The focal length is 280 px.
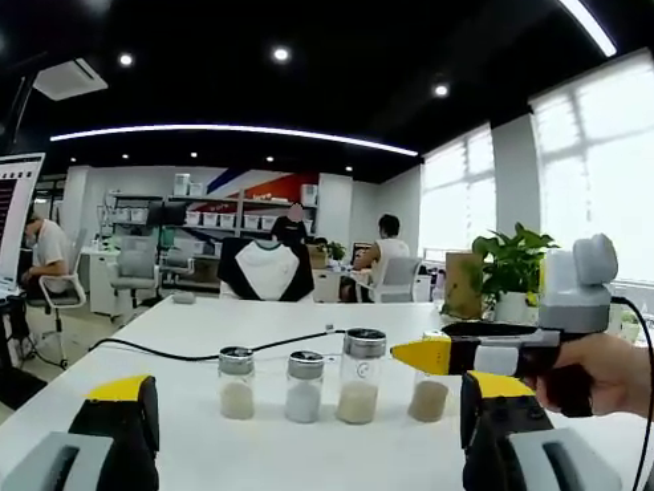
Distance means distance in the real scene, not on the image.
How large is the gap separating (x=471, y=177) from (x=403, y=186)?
1.76 meters

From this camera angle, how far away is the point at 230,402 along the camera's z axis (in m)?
0.29

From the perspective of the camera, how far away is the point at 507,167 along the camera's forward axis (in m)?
2.44

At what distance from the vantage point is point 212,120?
3.63m

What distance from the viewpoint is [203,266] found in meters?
4.23

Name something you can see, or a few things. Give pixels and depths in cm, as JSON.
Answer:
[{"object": "white tabletop", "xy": [276, 470], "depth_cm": 20.3}, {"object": "end bottle", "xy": [426, 397], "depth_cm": 30.8}]

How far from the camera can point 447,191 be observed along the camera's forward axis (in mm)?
3603

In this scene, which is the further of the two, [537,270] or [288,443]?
[537,270]

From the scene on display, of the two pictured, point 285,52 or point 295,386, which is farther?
point 285,52

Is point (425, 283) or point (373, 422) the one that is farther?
point (425, 283)

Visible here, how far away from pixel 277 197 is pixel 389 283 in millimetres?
3313

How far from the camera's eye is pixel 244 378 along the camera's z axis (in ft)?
0.96

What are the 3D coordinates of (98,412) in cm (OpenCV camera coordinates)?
(-7.4, 5.4, 5.5)

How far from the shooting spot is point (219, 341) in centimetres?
55.6

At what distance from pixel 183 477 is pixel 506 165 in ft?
10.73

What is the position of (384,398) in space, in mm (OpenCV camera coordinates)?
(89, 231, 371)

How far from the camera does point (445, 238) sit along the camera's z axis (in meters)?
3.59

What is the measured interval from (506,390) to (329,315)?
880 mm
